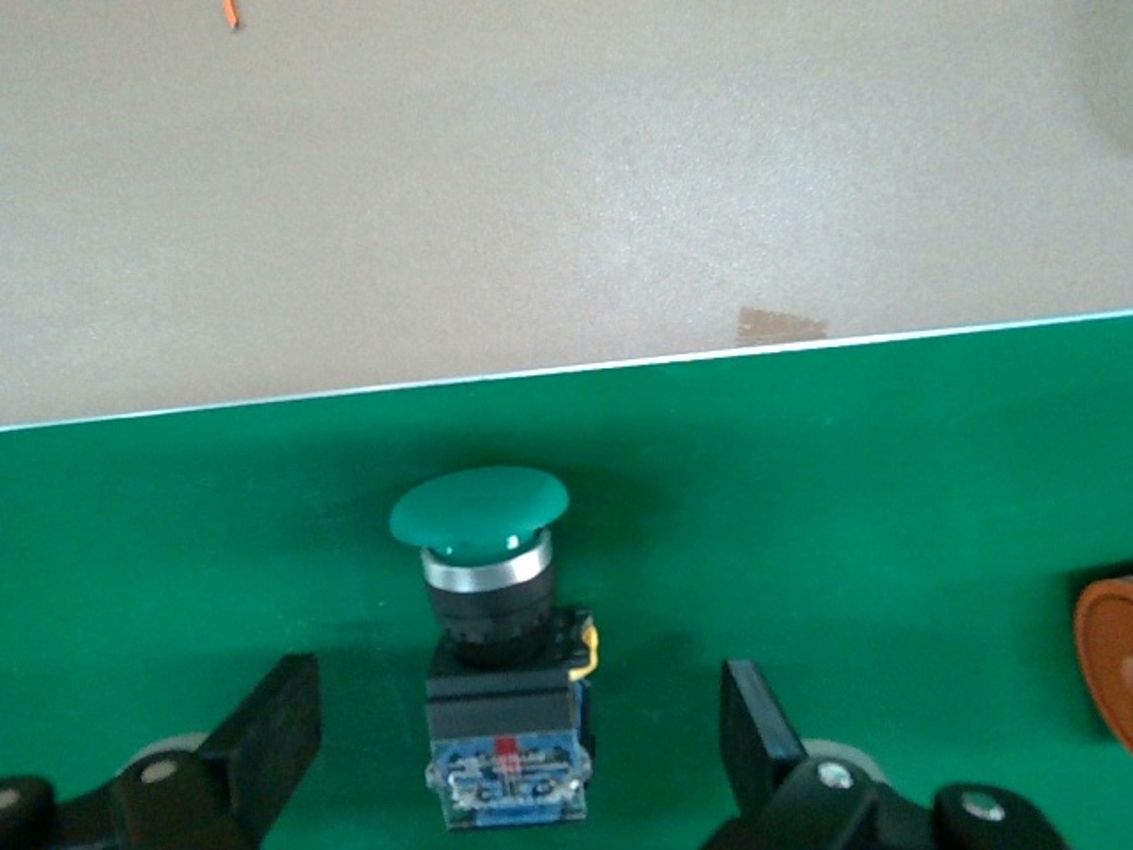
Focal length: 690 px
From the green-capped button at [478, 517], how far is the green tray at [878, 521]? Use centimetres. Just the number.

9.4

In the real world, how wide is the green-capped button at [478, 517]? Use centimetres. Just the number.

3.9

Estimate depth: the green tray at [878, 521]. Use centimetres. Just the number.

16.2

